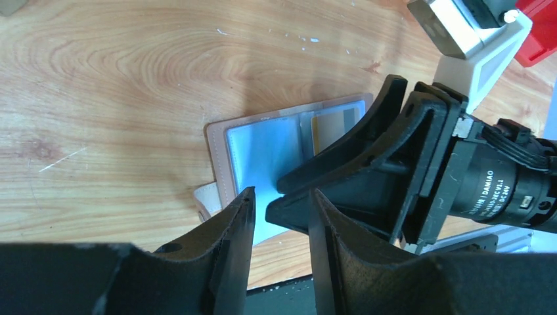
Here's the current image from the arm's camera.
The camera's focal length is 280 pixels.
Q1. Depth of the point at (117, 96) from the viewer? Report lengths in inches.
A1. I'd say 6.4 inches.

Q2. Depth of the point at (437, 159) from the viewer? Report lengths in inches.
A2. I'd say 5.5 inches.

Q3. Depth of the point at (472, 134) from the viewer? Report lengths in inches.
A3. I'd say 5.4 inches.

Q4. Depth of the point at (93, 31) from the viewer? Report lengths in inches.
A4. I'd say 6.0 inches.

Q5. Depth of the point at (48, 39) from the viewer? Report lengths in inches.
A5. I'd say 5.6 inches.

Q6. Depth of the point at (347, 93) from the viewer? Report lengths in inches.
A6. I'd say 10.2 inches.

